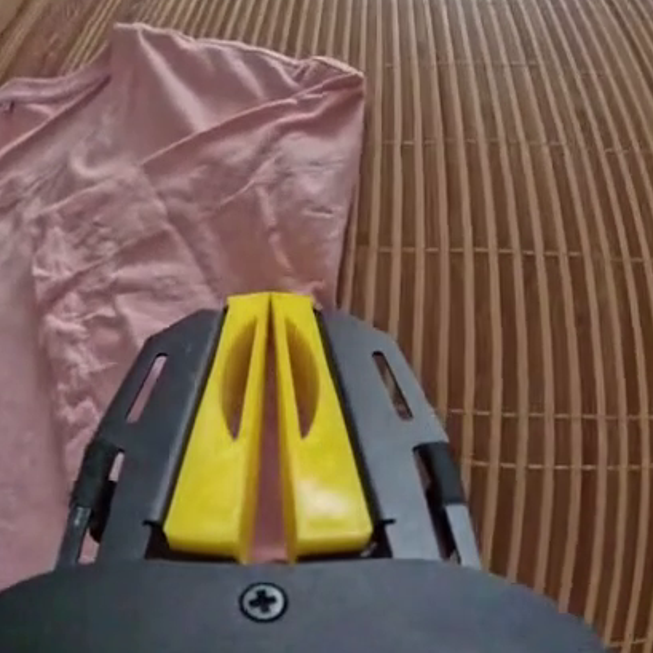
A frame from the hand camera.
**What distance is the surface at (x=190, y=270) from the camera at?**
roughly 37.6cm

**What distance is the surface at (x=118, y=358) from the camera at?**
roughly 36.0cm

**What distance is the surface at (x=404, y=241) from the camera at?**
roughly 36.7cm

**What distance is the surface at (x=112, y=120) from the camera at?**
roughly 45.2cm

